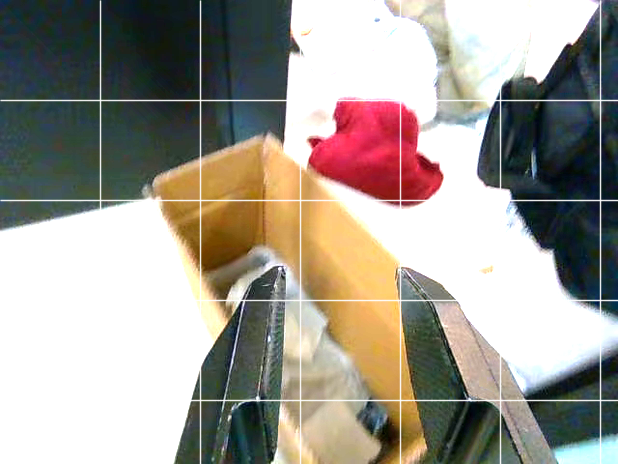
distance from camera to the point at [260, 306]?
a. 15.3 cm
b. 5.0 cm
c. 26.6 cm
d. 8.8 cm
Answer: d
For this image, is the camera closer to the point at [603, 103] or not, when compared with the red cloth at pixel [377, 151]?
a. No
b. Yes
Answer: b
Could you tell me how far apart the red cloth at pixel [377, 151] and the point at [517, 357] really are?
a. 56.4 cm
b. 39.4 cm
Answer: a
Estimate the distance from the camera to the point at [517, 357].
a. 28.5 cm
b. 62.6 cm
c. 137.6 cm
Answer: b
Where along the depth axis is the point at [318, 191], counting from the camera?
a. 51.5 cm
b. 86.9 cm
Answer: a
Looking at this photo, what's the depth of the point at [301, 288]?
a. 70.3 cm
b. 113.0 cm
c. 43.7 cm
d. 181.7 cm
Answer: a
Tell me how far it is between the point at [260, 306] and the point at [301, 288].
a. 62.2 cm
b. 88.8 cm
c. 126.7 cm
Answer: a
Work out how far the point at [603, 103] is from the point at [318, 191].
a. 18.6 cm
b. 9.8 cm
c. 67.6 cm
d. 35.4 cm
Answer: d
